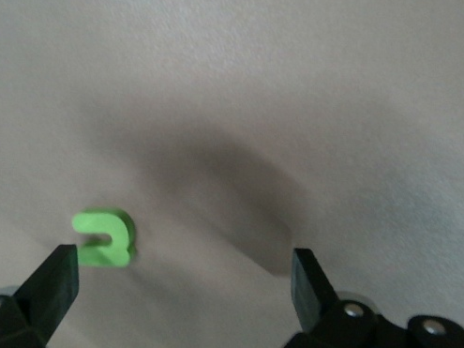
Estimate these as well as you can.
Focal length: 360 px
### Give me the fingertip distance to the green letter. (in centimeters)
3

